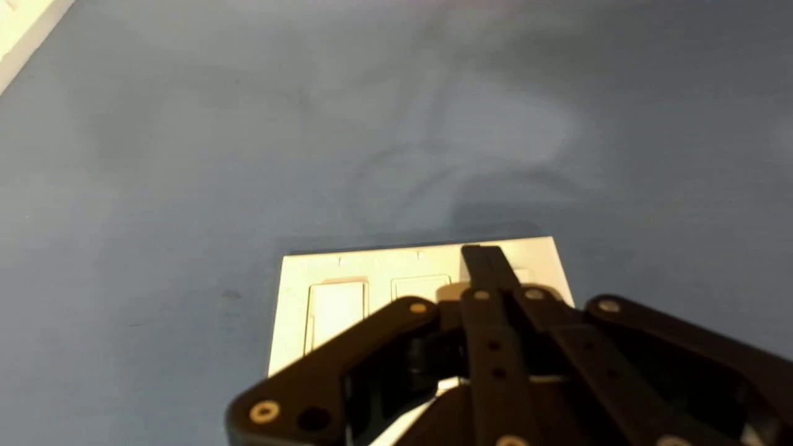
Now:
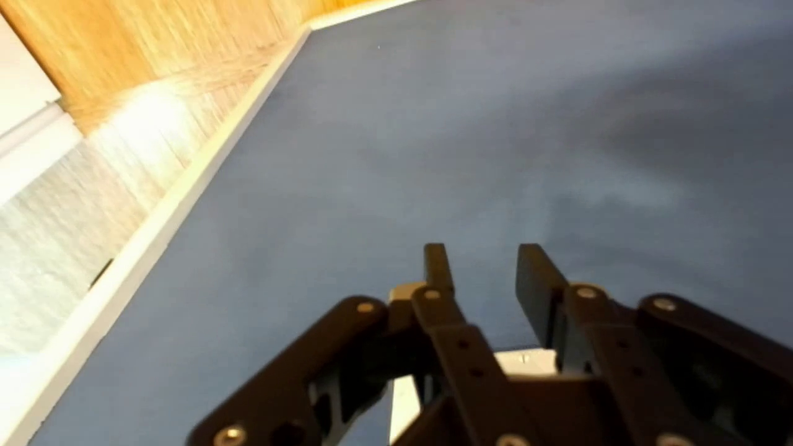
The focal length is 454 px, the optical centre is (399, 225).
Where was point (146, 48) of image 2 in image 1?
out of view
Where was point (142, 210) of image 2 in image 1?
out of view
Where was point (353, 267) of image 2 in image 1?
[234, 150]
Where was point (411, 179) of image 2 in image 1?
[306, 55]
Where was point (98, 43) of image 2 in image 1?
out of view
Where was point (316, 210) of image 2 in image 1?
[190, 81]
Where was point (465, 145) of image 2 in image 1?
[370, 22]
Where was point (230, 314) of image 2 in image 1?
[78, 198]
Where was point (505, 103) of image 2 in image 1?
out of view
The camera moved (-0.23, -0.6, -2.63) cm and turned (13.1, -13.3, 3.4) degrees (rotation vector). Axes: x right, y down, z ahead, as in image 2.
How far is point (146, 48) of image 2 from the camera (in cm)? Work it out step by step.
In image 1: out of view, so can't triangulate
Estimated depth ≈ 134.4 cm
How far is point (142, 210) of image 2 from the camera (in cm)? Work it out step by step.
In image 1: out of view, so can't triangulate
Estimated depth ≈ 173.4 cm
